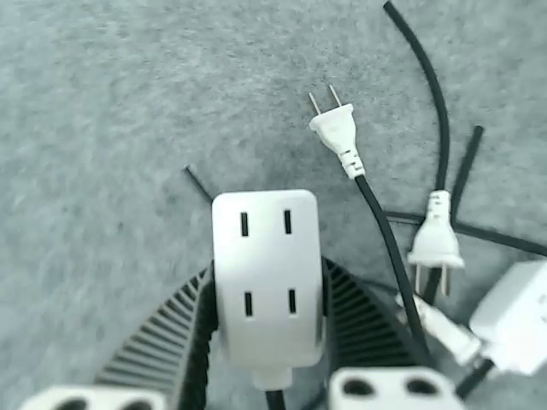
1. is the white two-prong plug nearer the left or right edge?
Right.
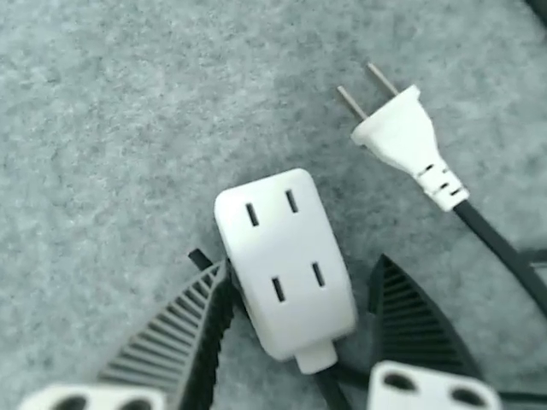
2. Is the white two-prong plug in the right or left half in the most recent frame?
Right.
